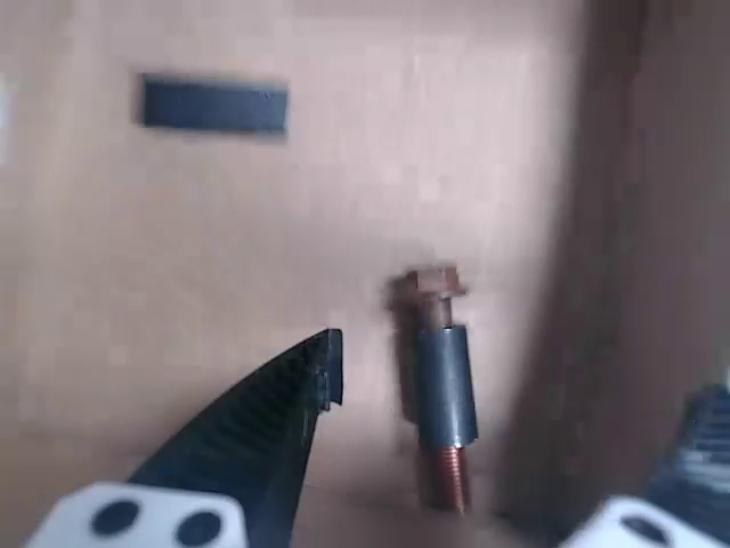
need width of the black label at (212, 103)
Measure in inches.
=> 0.7 inches
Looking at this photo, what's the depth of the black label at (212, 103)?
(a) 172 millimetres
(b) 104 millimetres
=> a
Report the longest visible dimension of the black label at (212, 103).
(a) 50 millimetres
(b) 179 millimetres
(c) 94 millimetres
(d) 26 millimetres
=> a
